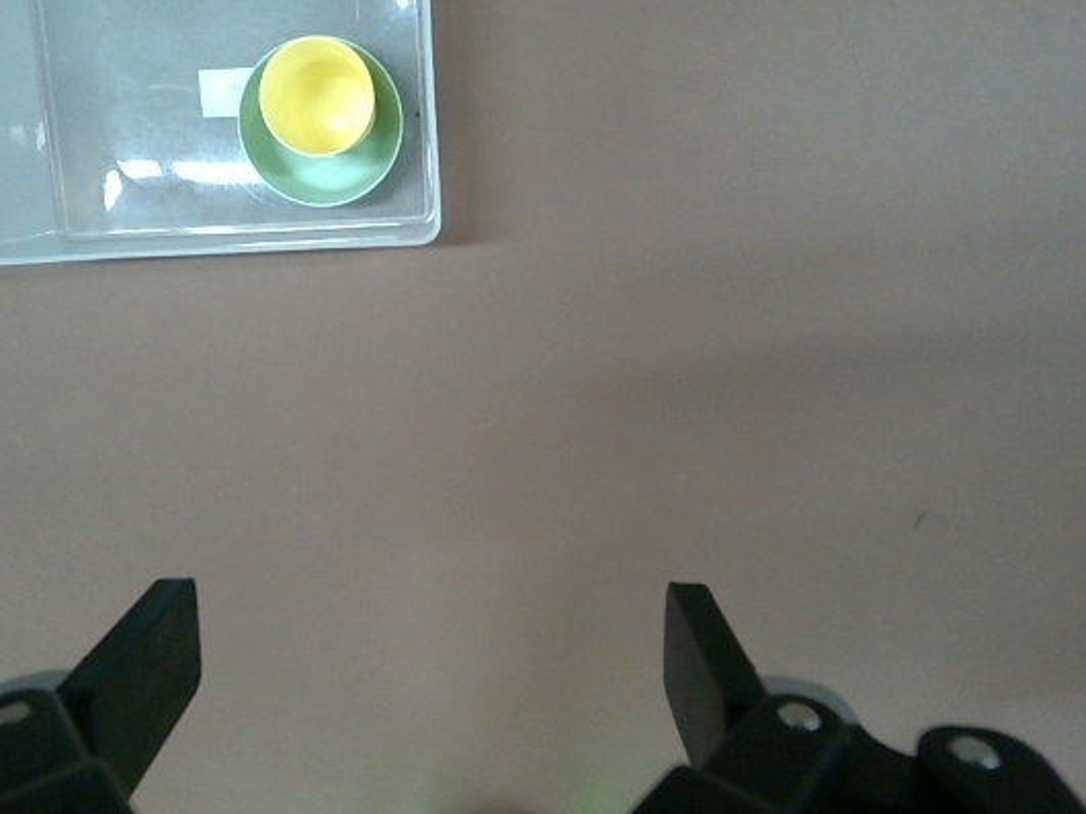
The yellow cup at (318, 91) has a depth from the camera of 55 cm.
To grasp the yellow cup at (318, 91), the gripper must open about 8 cm.
